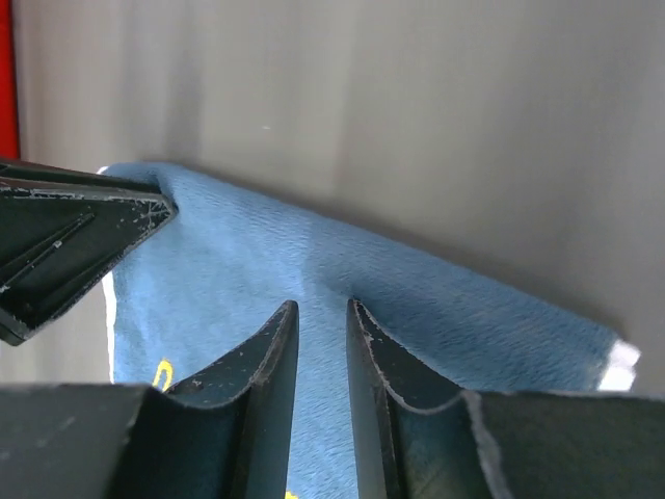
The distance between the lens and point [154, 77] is 21.3 centimetres.
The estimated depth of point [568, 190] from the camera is 11.4 centimetres.
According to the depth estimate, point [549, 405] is 3.3 centimetres from the camera.
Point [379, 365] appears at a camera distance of 8.7 centimetres.
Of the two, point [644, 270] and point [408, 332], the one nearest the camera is point [644, 270].
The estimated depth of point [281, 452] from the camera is 9.3 centimetres.
